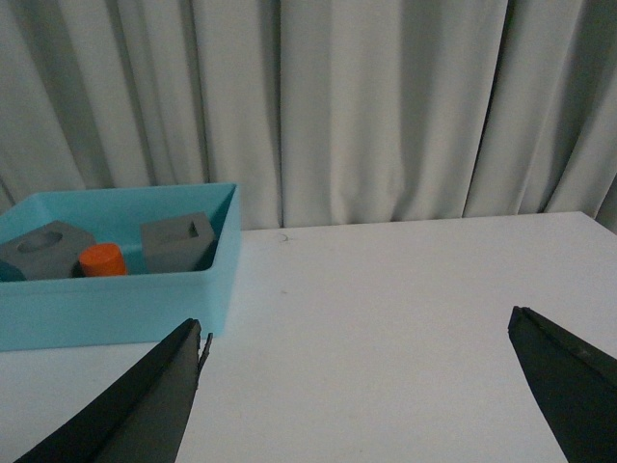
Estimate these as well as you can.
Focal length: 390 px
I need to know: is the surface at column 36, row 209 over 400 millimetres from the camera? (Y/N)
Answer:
Y.
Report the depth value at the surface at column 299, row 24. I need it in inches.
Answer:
18.9 inches.
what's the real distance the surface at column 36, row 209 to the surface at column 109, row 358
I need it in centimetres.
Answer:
29.3 centimetres.
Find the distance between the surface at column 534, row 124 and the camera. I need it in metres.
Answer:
0.579 metres.
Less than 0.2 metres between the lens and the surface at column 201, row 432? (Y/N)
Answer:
N.
